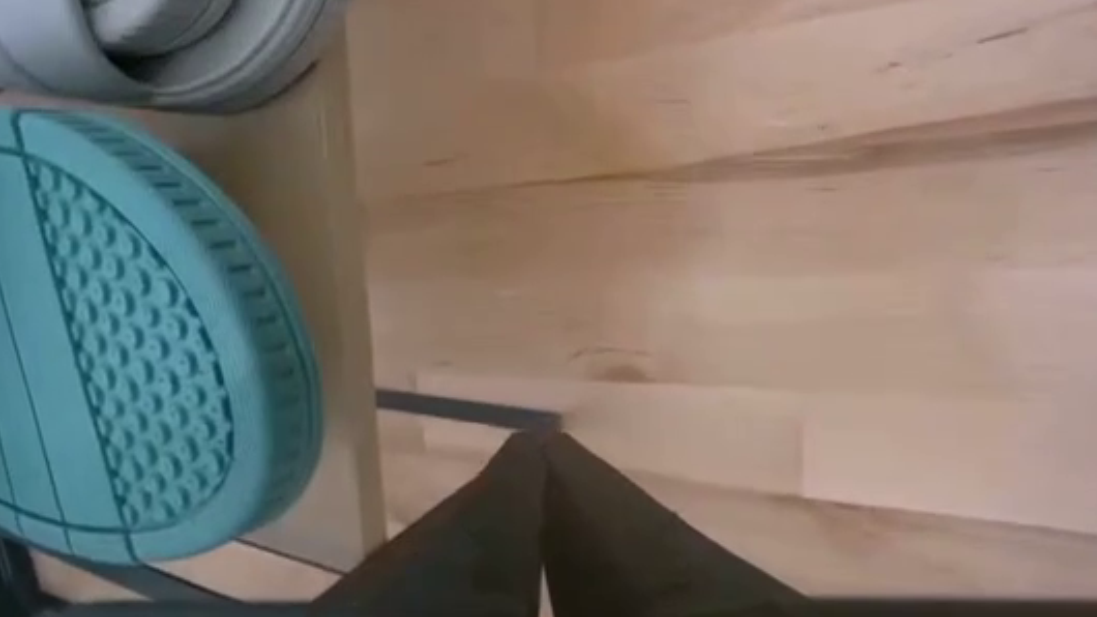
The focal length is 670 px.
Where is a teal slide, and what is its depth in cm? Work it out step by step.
Location: (71, 367)
Edge pixels: (73, 114), (73, 553)
Span in pixels = 553 - 114 = 439 px
Actual span ~ 9.9 cm
Distance from the camera = focal length * actual span / span in pixels = 670 * 9.9 / 439 = 15.1 cm
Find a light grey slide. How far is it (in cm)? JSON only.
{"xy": [150, 34], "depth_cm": 15.3}
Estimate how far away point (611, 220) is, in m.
0.299
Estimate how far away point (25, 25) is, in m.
0.150
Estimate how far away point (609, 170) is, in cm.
29.4
